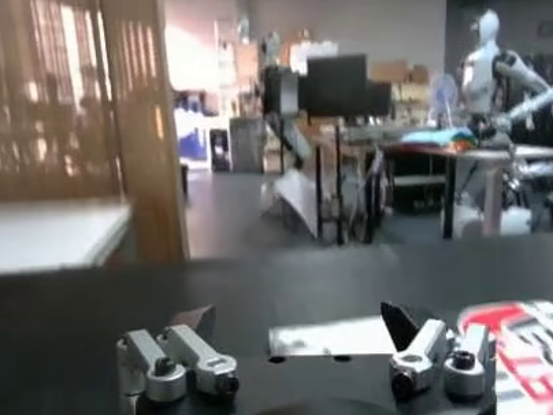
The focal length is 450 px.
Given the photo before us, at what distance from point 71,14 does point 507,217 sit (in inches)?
103.96

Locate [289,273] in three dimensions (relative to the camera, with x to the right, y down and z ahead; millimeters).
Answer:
(18, 91, 624)

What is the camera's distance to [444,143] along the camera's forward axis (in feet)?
6.249

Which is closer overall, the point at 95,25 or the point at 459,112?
the point at 95,25

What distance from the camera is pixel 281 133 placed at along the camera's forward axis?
12.977 feet

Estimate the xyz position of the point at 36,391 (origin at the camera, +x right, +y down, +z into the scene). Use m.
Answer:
(-0.208, 0.159, 0.390)

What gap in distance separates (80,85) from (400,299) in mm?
1124

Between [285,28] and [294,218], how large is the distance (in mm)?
4168

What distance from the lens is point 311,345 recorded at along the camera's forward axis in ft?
1.454

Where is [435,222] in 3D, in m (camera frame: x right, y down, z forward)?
(1.302, 0.123, 3.643)

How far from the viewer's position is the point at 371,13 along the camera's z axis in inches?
272.69

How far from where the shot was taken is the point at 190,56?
6858mm

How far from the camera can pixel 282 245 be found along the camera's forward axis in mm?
3315

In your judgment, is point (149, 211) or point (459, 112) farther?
point (459, 112)

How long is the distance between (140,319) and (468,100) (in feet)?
9.396

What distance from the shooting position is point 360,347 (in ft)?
1.434

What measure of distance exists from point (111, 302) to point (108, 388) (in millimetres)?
182

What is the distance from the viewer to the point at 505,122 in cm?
257.6

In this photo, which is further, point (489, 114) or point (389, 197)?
point (389, 197)

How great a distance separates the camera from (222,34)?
22.562 feet

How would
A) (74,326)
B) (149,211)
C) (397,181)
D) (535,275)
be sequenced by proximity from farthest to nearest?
(397,181), (149,211), (535,275), (74,326)

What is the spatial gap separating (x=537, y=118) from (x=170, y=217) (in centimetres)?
243.9

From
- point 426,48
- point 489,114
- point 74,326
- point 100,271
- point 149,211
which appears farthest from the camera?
point 426,48
